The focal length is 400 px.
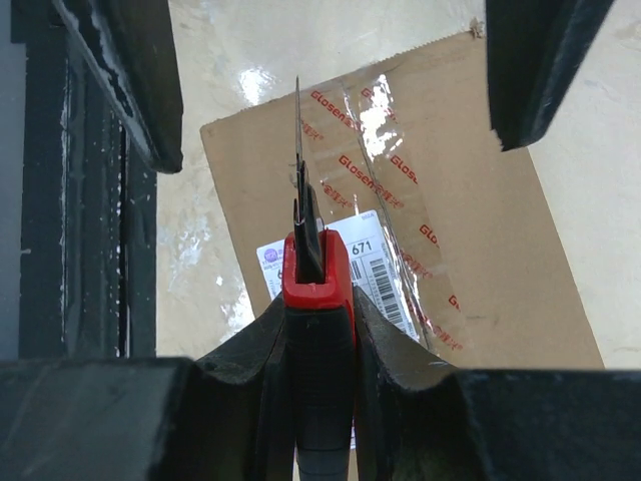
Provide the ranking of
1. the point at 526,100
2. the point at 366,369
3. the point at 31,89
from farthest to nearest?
the point at 31,89 > the point at 366,369 > the point at 526,100

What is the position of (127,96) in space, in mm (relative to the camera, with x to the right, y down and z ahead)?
(-34, -26, 67)

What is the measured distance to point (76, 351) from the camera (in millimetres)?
428

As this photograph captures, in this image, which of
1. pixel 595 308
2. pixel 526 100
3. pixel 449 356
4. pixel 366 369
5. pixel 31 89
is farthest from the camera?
pixel 31 89

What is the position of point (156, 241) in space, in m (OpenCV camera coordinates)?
(-0.190, -0.006, 0.434)

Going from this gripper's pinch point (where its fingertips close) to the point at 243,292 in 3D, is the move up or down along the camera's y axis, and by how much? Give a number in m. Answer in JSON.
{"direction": "down", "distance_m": 0.031}

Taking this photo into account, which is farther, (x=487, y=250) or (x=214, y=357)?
(x=487, y=250)

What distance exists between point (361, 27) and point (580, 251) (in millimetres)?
334

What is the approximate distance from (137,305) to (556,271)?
403mm

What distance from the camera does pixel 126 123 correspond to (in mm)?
71

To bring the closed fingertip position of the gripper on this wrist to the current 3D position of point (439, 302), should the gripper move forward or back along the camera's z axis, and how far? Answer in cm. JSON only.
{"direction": "forward", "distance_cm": 7.7}

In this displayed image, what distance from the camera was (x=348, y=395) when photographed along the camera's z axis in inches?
3.92

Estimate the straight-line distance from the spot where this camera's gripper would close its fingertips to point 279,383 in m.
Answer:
0.07

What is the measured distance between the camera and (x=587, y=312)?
40.5cm

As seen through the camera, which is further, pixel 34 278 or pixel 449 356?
pixel 34 278

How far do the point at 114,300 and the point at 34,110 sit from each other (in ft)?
0.76

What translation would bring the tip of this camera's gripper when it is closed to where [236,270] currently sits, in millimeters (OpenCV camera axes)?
(-98, 7, 277)

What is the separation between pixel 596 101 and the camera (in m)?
0.41

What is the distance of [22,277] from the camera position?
1.418 feet

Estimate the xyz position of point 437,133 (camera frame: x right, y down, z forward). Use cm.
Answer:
(6.4, -6.6, 23.1)

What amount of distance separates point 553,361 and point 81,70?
1.733ft

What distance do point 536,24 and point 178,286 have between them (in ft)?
1.38

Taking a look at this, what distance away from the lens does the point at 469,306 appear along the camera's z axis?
22.6 cm

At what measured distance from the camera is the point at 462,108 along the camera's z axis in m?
0.23

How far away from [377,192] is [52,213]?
0.39 meters

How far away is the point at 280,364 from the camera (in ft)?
0.27

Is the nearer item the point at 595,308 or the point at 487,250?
the point at 487,250
